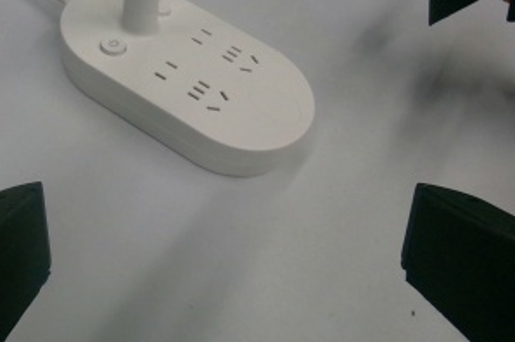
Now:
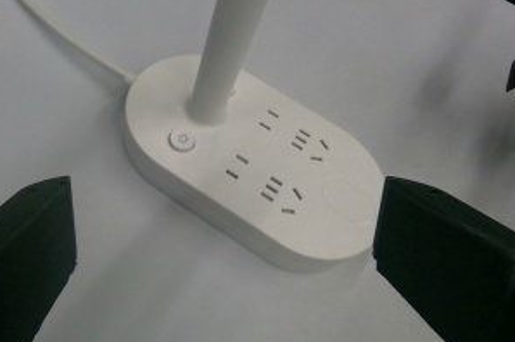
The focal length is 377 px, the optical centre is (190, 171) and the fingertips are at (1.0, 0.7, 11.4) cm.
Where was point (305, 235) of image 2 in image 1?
[229, 129]
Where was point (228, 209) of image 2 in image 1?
[154, 104]
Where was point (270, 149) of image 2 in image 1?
[200, 59]
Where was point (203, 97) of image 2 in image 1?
[132, 6]
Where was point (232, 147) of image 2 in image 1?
[162, 54]
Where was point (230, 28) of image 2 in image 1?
out of view
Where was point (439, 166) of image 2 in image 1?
[375, 100]
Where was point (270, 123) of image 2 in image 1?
[202, 39]
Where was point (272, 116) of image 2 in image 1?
[204, 34]
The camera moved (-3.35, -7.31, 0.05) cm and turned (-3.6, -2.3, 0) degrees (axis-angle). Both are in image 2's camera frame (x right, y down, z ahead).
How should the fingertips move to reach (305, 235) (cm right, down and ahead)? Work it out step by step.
Match in image 1: (229, 129)
Lens distortion: small
With the camera's turn undone = (229, 129) rotated by (3.6, 2.3, 0) degrees = (245, 105)
Parallax in y = 105 - 235 = -130 px
Pixels from centre = 105 - 171 = -66 px
Depth = (focal length * move down - pixels from centre * move ahead) / parallax = (377 * (-7.31) - (-66) * 0.05) / (-130) = (-2755.87 - (-3.3)) / (-130) = -2752.57 / (-130) = 21.2 cm
Right of the camera = (x - centre x) * depth / focal length = (305 - 190) * 21.2 / 377 = 6.5 cm
Down from the camera = (y - centre y) * depth / focal length = (235 - 171) * 21.2 / 377 = 3.6 cm
Offset = (right, down, depth) - fingertips = (6.5, 3.6, 21.2) - (1.0, 0.7, 11.4) = (5.5, 2.9, 9.8) cm
Between the fingers? no
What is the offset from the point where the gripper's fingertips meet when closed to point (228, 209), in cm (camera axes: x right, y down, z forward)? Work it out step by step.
Match in image 1: (154, 104)
Lens distortion: small
With the camera's turn undone = (154, 104) rotated by (3.6, 2.3, 0) degrees = (169, 79)
Parallax in y = 79 - 209 = -130 px
Pixels from centre = 79 - 171 = -92 px
Depth = (focal length * move down - pixels from centre * move ahead) / parallax = (377 * (-7.31) - (-92) * 0.05) / (-130) = (-2755.87 - (-4.6)) / (-130) = -2751.27 / (-130) = 21.2 cm
Right of the camera = (x - centre x) * depth / focal length = (228 - 190) * 21.2 / 377 = 2.1 cm
Down from the camera = (y - centre y) * depth / focal length = (209 - 171) * 21.2 / 377 = 2.1 cm
Offset = (right, down, depth) - fingertips = (2.1, 2.1, 21.2) - (1.0, 0.7, 11.4) = (1.1, 1.4, 9.8) cm
Between the fingers? no
